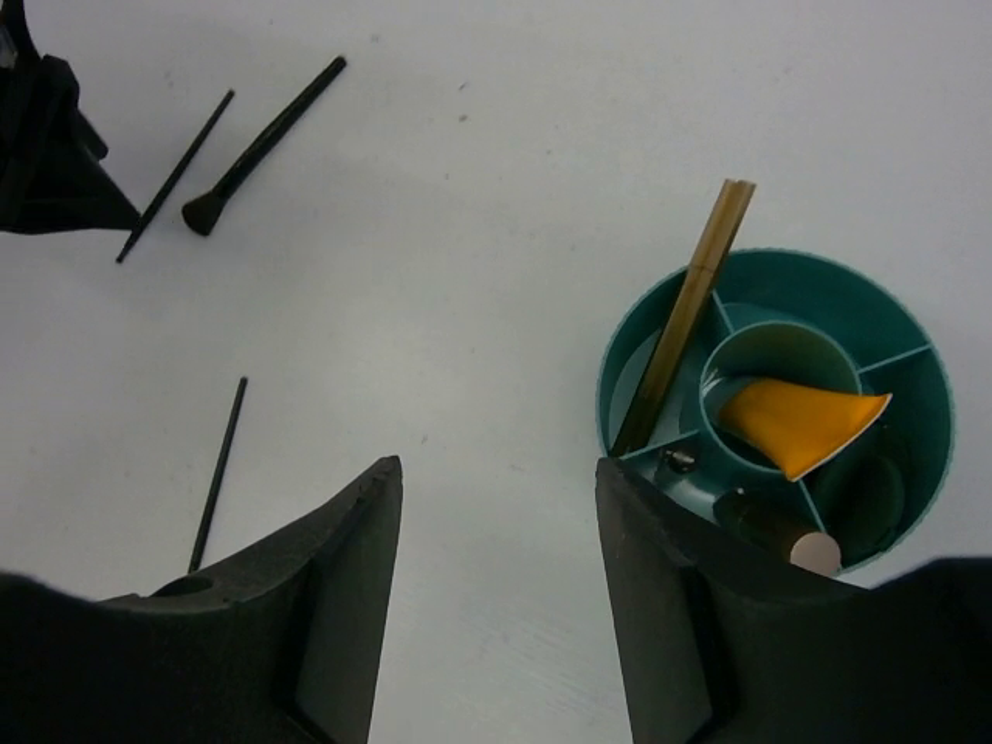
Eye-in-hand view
Query: Because of the teal container at [777, 298], which side of the frame is the safe lane, right or left?
Result: left
Query: Would the centre of the photo get closer to the teal container at [777, 298] if the teal container at [777, 298] were nudged slightly leftward?
Result: yes
